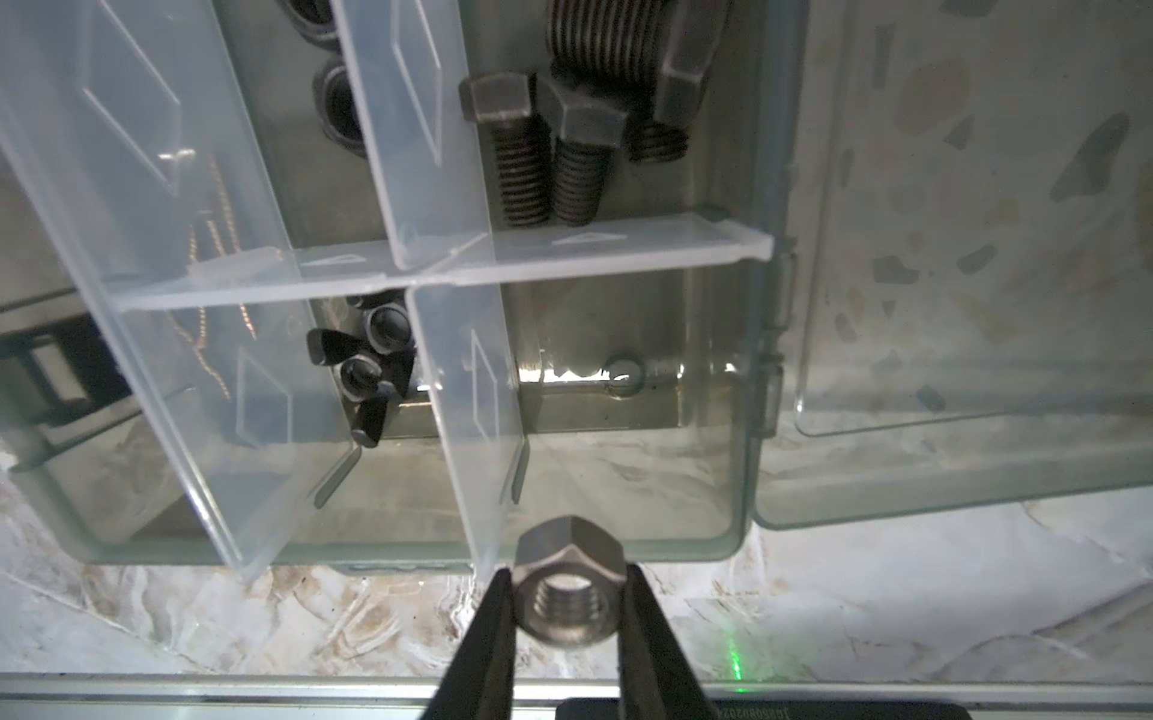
(1) Is the silver nut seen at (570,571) narrower than 1.3 cm or not?
A. Yes
B. No
Solution: B
(2) Looking through the camera, how would the silver nut seen at (570,571) have to move, left/right, up/down and forward/back, to end up at the black bolt seen at (498,106)?
A. left: 1.6 cm; down: 9.4 cm; forward: 0.7 cm
B. left: 1.6 cm; up: 9.4 cm; forward: 0.7 cm
Solution: B
